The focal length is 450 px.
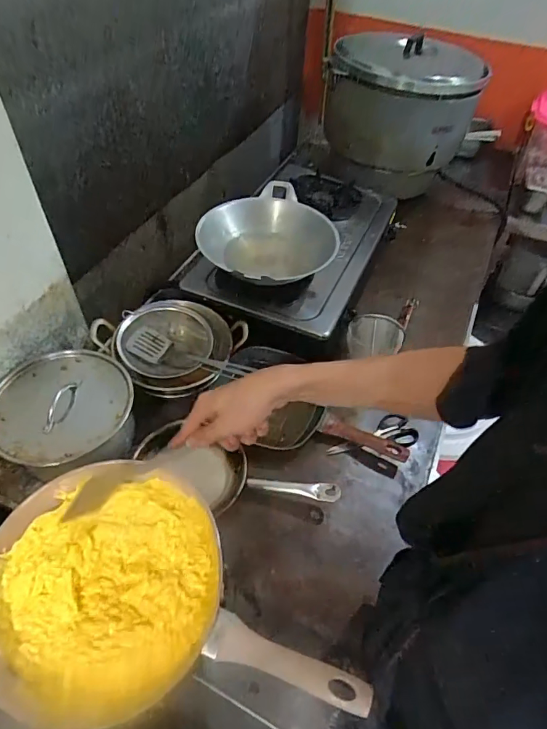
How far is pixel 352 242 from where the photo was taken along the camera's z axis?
120.0cm

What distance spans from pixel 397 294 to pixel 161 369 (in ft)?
2.26

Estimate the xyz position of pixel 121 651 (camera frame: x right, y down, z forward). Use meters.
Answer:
(-0.182, 0.342, 0.542)

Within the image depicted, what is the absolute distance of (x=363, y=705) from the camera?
0.48 metres

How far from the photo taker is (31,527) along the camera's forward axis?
0.62 metres

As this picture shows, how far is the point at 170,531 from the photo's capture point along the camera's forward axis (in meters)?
0.64

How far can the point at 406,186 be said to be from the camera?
1433 mm

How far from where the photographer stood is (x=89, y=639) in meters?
0.56

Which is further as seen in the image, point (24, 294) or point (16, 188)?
point (24, 294)

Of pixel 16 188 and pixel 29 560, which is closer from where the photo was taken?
pixel 29 560

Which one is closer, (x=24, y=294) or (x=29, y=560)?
(x=29, y=560)

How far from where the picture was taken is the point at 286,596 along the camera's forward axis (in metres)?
0.74

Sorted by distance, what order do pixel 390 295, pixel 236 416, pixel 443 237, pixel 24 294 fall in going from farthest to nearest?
pixel 443 237 → pixel 390 295 → pixel 24 294 → pixel 236 416

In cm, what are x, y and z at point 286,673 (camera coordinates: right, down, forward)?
(1.4, 34.4, 50.5)

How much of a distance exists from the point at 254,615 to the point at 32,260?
28.13 inches

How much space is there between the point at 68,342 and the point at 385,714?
2.718 ft

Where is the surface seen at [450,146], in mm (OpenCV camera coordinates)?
(553, -681, 1416)

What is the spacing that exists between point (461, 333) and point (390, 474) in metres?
0.58

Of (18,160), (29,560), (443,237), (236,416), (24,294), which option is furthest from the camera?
(443,237)

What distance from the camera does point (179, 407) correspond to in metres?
0.91

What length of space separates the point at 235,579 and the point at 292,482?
194 mm

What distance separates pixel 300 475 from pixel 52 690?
49.4cm

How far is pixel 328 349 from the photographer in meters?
1.05
